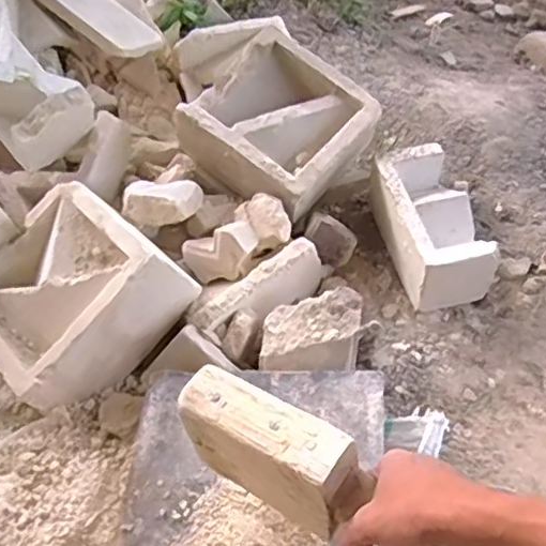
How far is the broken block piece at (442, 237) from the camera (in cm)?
88.0
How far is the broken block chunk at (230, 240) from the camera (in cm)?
82.1
